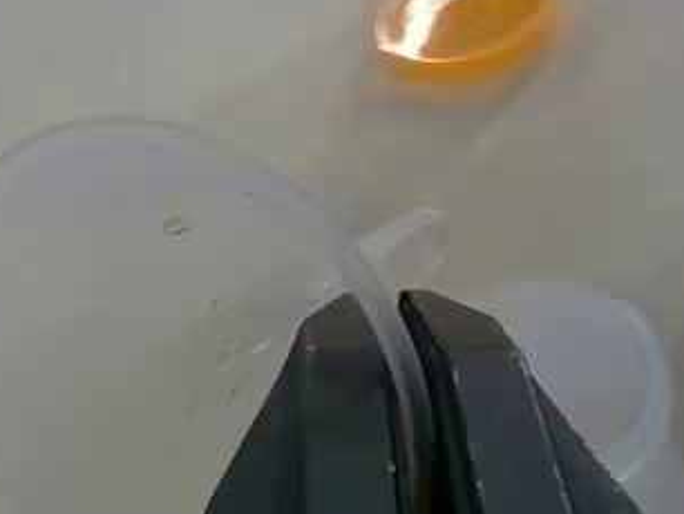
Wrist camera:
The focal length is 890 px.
From where this photo was taken, how far away is the point at [401, 338]? Answer: ~0.079 m
Find the depth of the point at [490, 374]. Answer: ~0.074 m
How much farther away does the point at [470, 68] sit than the point at [463, 354]? Answer: ~0.367 m
What's the range from the camera to the point at [372, 450]? Answer: ~0.065 m
Compute the depth of the point at [323, 457] in camera coordinates. Answer: ~0.064 m
